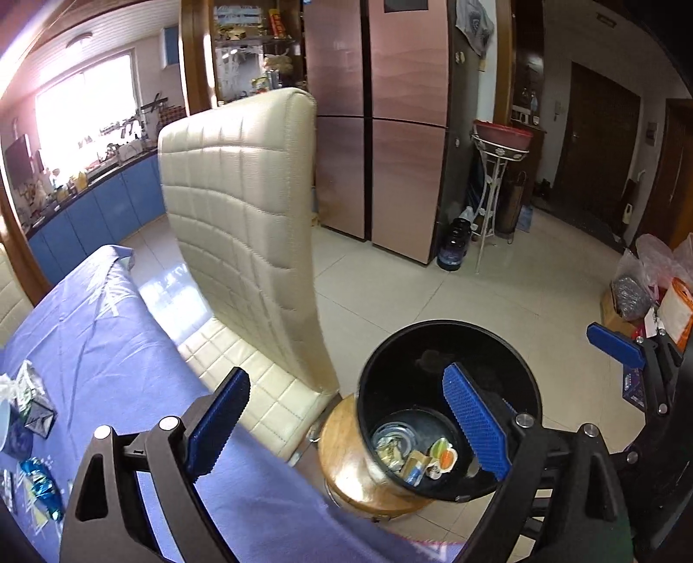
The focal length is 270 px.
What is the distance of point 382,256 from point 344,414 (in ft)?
3.925

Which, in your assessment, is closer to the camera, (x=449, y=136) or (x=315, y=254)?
(x=449, y=136)

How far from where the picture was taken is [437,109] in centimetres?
89.0

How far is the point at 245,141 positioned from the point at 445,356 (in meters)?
0.362

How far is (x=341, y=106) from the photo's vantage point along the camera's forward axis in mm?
1142

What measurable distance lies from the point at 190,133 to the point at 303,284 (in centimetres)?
29.9

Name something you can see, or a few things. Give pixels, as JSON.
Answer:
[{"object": "small dark carton", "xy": [39, 415]}]

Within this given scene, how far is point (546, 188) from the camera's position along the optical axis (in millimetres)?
2457

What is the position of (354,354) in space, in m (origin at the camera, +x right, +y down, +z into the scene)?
(0.031, 0.246, 1.075)

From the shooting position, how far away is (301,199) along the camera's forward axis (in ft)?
0.811

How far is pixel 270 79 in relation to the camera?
4.124 ft

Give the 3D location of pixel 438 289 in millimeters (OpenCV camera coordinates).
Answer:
(483, -26, 1342)

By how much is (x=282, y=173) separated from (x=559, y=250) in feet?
7.540

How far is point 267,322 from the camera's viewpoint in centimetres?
40.0

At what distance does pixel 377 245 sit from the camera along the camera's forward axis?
1645mm

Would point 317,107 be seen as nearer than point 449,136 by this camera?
No

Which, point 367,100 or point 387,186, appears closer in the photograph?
point 367,100

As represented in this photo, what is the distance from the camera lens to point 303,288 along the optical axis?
0.313m
